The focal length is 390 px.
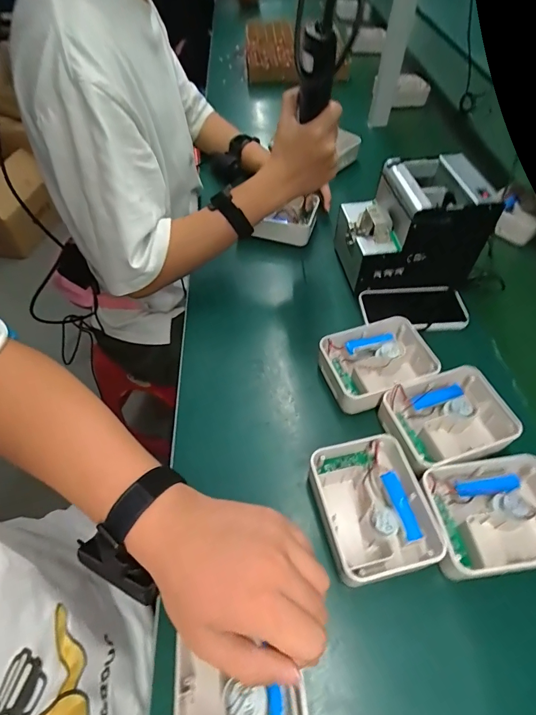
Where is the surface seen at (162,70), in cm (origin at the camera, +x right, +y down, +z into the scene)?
(-16.2, -44.3, 60.8)

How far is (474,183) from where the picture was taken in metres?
0.538

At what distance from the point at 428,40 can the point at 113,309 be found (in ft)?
4.764

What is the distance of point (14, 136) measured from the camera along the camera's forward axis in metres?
2.027

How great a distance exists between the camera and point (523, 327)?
57.4 centimetres

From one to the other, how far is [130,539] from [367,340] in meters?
0.364

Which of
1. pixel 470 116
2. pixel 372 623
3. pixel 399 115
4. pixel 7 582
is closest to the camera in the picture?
pixel 7 582

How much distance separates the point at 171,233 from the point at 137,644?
0.459 metres

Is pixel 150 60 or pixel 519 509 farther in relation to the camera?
pixel 150 60

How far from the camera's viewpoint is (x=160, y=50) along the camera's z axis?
564mm

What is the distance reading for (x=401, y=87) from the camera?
1.034 m

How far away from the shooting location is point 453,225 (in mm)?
518

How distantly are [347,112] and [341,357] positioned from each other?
90.0cm

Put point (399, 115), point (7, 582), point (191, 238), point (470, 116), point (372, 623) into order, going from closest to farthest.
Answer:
point (7, 582) → point (372, 623) → point (191, 238) → point (399, 115) → point (470, 116)

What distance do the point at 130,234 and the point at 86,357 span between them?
1.620 ft

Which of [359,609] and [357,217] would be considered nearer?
[359,609]

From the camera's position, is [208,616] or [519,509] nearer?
[208,616]

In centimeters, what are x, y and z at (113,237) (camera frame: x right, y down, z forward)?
(-18.6, -14.4, 47.2)

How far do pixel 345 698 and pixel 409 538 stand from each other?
0.141m

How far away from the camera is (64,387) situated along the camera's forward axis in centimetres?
34.8

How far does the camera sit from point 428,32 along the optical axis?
1.345m

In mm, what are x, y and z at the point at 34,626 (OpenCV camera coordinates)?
(-154, 177, 260)

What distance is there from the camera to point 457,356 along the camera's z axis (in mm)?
545
